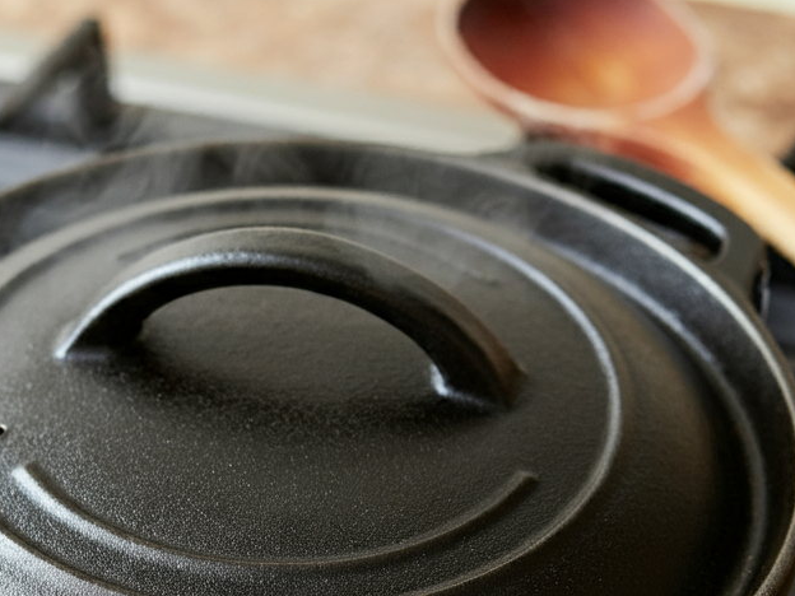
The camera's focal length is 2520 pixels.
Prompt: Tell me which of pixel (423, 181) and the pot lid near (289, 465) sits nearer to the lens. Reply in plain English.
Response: The pot lid near (289, 465), I think.

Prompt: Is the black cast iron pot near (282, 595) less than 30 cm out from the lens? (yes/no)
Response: No.

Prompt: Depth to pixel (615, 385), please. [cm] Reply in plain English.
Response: 63.6 cm from the camera.

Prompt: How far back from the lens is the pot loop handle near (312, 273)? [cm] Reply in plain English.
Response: It's about 59.2 cm away.

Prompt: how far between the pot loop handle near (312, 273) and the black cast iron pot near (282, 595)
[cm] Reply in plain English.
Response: Around 7.7 cm.

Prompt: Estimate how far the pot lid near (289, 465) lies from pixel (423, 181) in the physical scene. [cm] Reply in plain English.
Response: About 15.8 cm, straight-line.

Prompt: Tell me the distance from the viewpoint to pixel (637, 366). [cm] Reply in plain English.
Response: Pixel (637, 366) sits about 65.2 cm away.

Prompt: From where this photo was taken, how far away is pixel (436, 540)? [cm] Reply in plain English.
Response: Around 59.1 cm.

